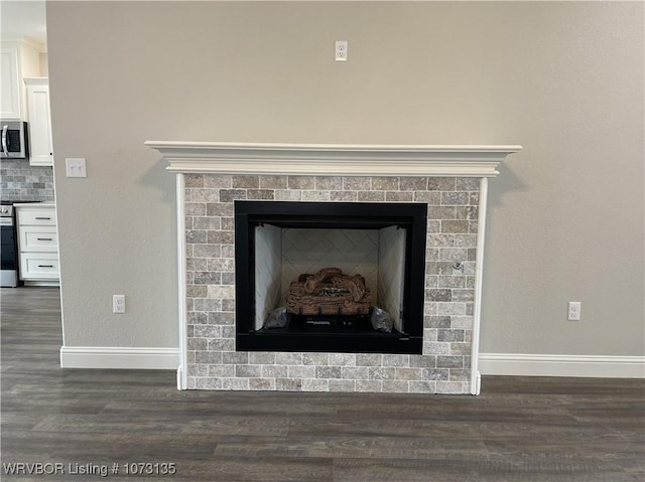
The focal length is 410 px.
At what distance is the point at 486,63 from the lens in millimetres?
2279

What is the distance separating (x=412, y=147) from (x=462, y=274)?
2.35 ft

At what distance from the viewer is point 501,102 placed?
2305 millimetres

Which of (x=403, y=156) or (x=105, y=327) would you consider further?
(x=105, y=327)

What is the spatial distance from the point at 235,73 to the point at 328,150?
2.51 ft

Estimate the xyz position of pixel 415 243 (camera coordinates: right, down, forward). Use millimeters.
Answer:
(486, 11, 2152)

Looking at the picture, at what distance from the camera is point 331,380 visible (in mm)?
2221

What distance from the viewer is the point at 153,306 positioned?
2.46 metres

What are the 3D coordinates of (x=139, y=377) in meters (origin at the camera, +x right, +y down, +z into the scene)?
(-1.05, 0.79, 2.37)

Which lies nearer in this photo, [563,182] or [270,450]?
[270,450]

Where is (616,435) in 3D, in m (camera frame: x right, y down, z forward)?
(1.32, 0.87, 1.86)

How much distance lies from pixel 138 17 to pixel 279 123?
3.15 ft

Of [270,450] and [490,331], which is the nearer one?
[270,450]

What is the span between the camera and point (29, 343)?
2883 millimetres

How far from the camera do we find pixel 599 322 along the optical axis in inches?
96.0

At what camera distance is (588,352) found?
2.46 meters

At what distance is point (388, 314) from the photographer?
2.35 meters

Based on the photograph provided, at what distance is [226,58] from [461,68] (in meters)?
1.31

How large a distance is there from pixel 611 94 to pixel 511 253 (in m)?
1.03

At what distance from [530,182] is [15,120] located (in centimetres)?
522

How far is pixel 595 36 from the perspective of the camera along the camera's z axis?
2.26 metres
